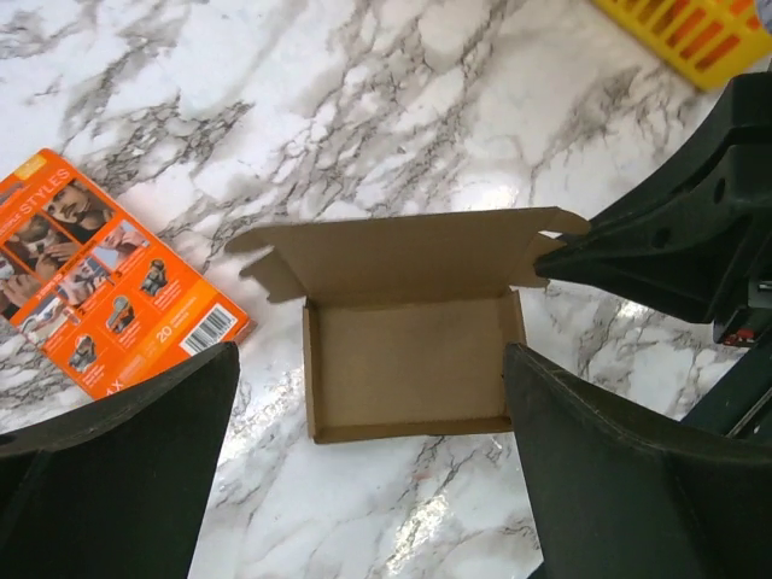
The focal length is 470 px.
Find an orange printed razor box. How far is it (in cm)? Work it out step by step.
Position in the image: (94, 292)
Edge pixels: (43, 352), (148, 230)
Size in the image = sqrt((148 - 43)^2 + (352 - 230)^2) = 161 px
Actual size ≈ 9.8 cm
Distance from the camera = focal length * actual size / size in the image = 470 * 9.8 / 161 = 28.6 cm
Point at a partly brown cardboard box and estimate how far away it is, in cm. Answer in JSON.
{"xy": [411, 313], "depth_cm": 31.8}
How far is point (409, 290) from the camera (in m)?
0.294
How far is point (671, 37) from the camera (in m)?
0.350
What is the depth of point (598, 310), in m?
0.334
